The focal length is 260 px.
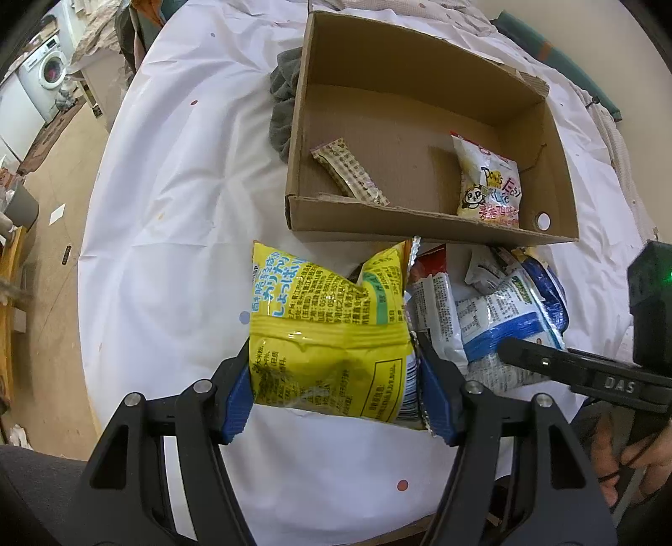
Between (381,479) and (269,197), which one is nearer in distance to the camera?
(381,479)

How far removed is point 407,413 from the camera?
87 millimetres

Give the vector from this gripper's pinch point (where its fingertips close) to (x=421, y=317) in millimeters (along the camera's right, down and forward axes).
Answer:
(67, 4, 66)

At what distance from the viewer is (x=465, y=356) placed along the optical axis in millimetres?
169

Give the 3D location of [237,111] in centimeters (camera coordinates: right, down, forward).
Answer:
(-12.1, -19.1, 25.4)

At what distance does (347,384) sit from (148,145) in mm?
325

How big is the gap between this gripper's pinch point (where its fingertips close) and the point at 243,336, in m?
0.094

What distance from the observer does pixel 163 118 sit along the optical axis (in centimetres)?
22.9

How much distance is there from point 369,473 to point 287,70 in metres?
0.418

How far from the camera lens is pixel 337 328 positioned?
0.084 meters

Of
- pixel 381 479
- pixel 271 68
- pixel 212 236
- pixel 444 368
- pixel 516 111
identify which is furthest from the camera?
pixel 271 68

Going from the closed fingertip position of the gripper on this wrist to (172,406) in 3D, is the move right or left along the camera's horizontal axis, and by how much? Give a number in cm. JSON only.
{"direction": "left", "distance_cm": 5.3}

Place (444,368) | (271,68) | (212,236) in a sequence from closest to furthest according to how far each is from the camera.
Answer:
(444,368) → (212,236) → (271,68)

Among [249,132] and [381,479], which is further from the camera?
[249,132]

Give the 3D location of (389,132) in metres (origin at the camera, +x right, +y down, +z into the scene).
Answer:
(0.056, -0.148, 0.248)

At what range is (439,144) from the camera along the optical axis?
25.8 cm

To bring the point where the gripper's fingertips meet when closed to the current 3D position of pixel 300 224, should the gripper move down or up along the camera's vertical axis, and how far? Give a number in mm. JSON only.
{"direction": "up", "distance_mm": 69}

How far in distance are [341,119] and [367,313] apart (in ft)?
0.757

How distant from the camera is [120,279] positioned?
0.585 ft

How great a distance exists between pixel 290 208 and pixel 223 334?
0.369 ft

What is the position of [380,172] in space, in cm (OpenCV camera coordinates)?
(4.2, -9.7, 24.3)

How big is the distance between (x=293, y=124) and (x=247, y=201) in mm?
112

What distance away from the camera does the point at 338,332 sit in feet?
0.272

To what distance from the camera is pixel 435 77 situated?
0.210m

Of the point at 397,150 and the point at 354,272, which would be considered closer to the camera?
the point at 354,272

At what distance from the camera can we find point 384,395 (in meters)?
0.084

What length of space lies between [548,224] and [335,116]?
0.877ft
